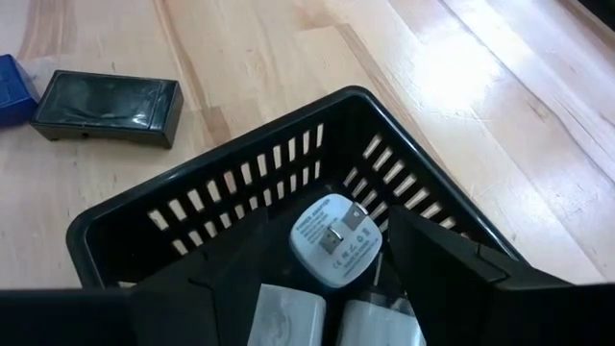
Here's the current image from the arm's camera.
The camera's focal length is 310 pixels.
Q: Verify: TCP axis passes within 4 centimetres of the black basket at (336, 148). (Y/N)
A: Y
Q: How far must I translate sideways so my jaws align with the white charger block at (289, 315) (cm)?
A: 1.6 centimetres left
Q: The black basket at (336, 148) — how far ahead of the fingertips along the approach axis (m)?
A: 0.037 metres
